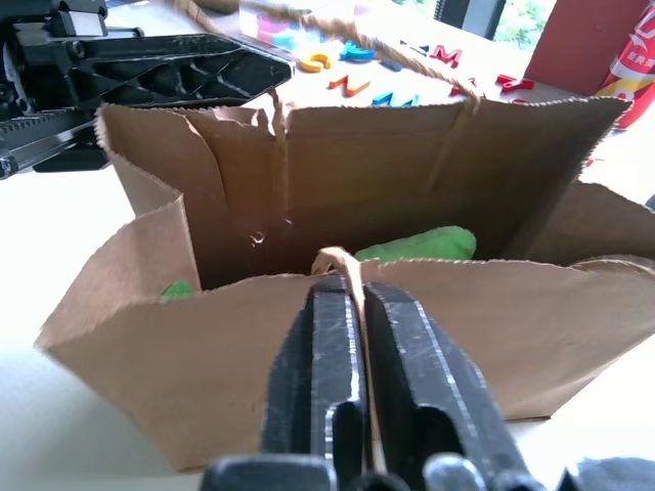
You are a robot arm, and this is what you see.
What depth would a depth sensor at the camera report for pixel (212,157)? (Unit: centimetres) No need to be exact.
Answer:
About 17cm.
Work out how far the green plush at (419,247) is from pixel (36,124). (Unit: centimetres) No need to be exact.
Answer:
About 17cm.
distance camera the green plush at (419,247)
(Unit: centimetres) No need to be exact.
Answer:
About 21cm.
